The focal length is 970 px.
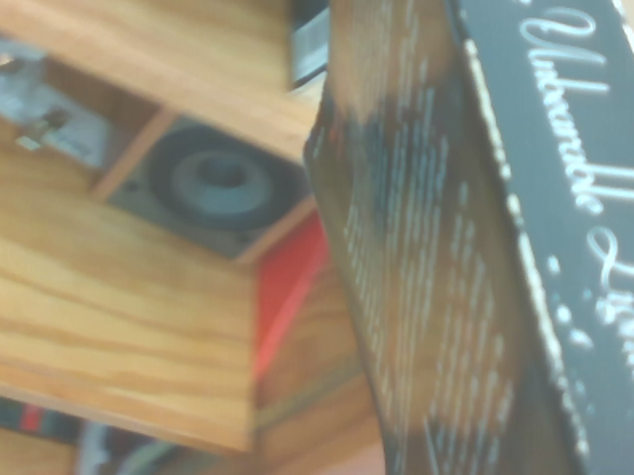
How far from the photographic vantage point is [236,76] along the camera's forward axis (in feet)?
1.365

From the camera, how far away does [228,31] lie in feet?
1.404

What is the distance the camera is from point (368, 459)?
1.935 ft

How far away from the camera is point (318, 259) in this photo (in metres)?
0.726

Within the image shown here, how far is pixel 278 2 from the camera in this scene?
457 mm

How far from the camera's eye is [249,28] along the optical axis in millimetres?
436

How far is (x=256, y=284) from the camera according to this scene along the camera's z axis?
2.575 ft

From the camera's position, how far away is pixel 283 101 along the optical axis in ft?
1.390
